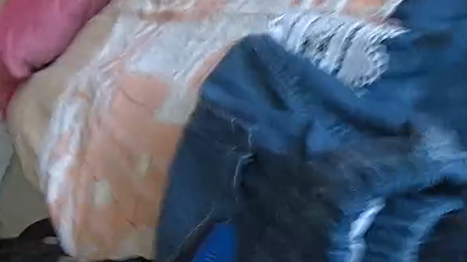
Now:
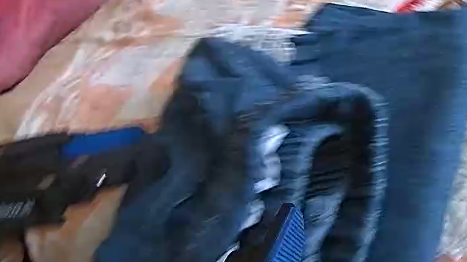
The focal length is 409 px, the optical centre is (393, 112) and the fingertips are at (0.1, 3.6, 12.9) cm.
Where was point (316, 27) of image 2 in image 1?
[415, 22]
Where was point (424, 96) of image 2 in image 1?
out of view
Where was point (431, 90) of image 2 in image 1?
out of view
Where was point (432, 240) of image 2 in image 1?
out of view
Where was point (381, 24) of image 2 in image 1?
out of view
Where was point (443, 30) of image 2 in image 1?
out of view
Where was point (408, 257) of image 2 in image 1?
out of view
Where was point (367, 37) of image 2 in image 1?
out of view
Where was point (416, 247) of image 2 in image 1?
out of view
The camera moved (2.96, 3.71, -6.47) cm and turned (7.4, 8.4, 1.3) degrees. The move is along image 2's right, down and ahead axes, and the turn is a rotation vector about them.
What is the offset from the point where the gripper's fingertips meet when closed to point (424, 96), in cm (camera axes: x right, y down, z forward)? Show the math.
Same point in image 1: out of view, so can't triangulate
Depth ≈ 19.9 cm
Right of the camera = (x - centre x) * depth / focal length = (424 - 393) * 19.9 / 409 = 1.5 cm
Down from the camera = (y - centre y) * depth / focal length = (96 - 112) * 19.9 / 409 = -0.8 cm
Offset = (right, down, depth) - fingertips = (1.5, -0.8, 19.9) - (0.1, 3.6, 12.9) = (1.4, -4.4, 7.0) cm
Would the fingertips close on that exact spot? no
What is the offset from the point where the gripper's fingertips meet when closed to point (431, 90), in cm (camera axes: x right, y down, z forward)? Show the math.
Same point in image 1: out of view, so can't triangulate
Depth ≈ 20.0 cm
Right of the camera = (x - centre x) * depth / focal length = (431 - 393) * 20.0 / 409 = 1.9 cm
Down from the camera = (y - centre y) * depth / focal length = (90 - 112) * 20.0 / 409 = -1.1 cm
Offset = (right, down, depth) - fingertips = (1.9, -1.1, 20.0) - (0.1, 3.6, 12.9) = (1.8, -4.7, 7.1) cm
Would the fingertips close on that exact spot? no
